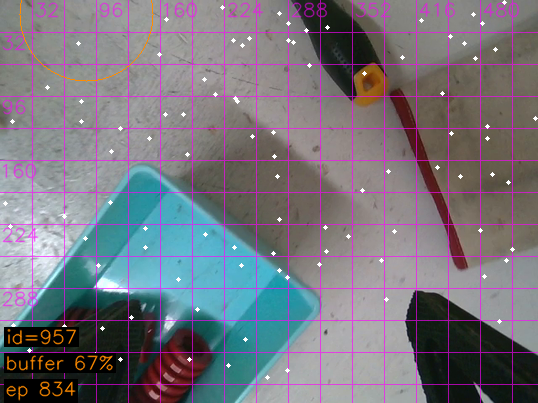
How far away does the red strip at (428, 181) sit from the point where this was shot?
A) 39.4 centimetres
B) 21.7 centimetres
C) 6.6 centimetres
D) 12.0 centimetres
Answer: B) 21.7 centimetres
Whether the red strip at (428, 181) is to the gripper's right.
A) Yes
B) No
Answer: A) Yes
